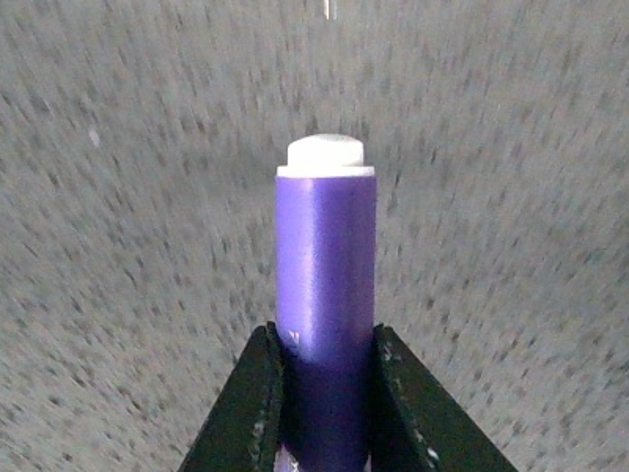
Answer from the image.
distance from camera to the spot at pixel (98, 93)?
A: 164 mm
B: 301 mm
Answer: A: 164 mm
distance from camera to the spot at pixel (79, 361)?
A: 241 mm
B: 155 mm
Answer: B: 155 mm
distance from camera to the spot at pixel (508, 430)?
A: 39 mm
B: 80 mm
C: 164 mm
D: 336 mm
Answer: C: 164 mm
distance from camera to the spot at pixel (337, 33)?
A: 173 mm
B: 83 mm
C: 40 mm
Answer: A: 173 mm
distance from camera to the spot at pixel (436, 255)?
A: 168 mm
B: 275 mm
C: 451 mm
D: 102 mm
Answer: A: 168 mm
